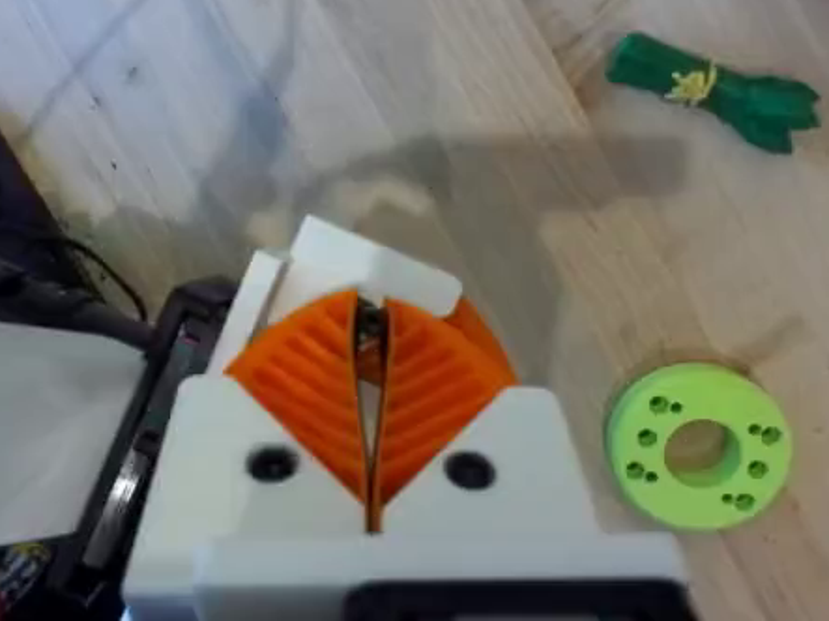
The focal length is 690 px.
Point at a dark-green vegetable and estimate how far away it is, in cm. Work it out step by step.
Pixel: (715, 86)
Endpoints: (609, 63), (817, 126)
Size in the image = √((817 − 609)² + (126 − 63)²) = 217 px
Physical size ≈ 9.8 cm
Depth = focal length × physical size / size in the image = 690 × 9.8 / 217 = 31.2 cm
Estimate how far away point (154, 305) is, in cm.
39.9
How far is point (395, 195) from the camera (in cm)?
37.1
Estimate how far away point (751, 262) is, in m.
0.356
